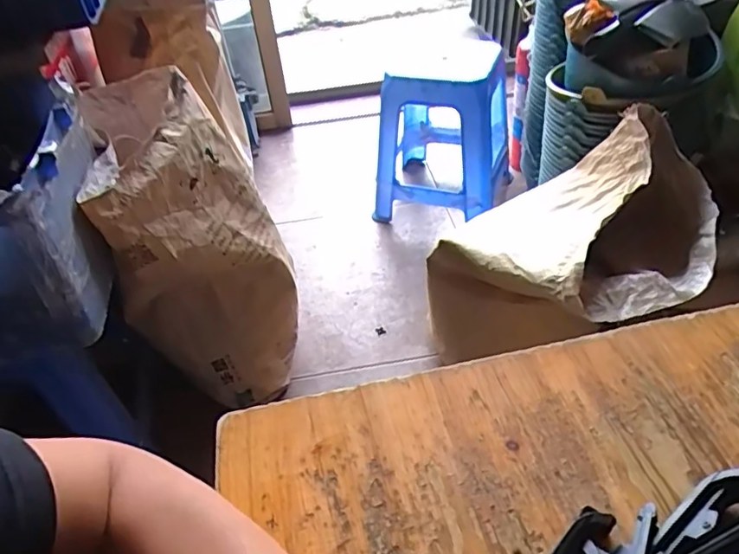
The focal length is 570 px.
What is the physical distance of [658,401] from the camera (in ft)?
1.131

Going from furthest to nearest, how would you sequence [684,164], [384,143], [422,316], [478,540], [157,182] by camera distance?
[384,143] → [422,316] → [684,164] → [157,182] → [478,540]

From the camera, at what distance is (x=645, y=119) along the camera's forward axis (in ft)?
3.223

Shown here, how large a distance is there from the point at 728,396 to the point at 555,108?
1001 millimetres

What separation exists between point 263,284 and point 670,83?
2.779 feet

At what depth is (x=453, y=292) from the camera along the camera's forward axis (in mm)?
1193

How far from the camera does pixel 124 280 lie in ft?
3.076

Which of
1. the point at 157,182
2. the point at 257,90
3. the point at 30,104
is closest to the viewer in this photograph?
the point at 30,104

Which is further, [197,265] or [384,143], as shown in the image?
[384,143]

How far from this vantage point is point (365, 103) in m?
2.102

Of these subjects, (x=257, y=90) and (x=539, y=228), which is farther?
(x=257, y=90)

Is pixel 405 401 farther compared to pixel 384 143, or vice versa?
pixel 384 143

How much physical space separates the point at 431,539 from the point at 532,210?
0.961 metres

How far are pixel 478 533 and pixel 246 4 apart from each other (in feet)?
6.968

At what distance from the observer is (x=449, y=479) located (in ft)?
1.051

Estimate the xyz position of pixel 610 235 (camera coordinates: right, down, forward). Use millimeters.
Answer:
(434, -76, 1027)

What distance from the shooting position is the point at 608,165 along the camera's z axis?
1041 mm

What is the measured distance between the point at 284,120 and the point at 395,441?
2022 millimetres

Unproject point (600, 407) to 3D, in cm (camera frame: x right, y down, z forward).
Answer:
(14.0, 7.9, 34.6)

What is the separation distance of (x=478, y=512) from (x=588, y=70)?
0.983 m

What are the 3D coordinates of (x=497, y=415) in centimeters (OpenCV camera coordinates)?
(7.8, 8.4, 34.6)

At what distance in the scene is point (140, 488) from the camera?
0.867 ft

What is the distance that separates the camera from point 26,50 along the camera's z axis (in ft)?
2.467
